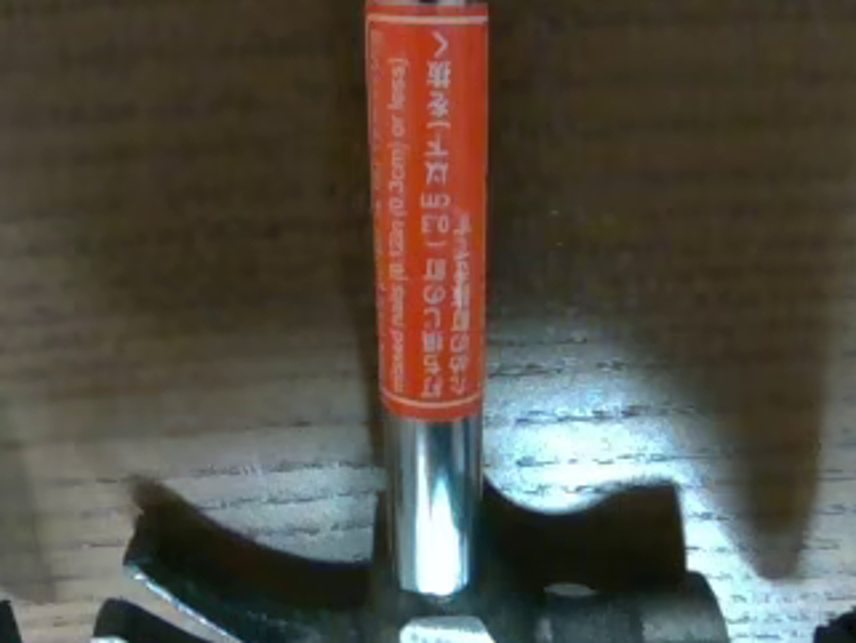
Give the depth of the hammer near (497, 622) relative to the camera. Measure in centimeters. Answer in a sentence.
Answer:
Relative to the camera, the hammer near (497, 622) sits at a depth of 8.9 cm.
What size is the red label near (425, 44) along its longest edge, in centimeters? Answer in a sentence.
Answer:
The actual length of the red label near (425, 44) is close to 3.5 cm.
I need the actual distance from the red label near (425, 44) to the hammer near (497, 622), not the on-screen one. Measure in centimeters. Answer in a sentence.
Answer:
The estimated distance from the hammer near (497, 622) to the red label near (425, 44) is 5.7 cm.
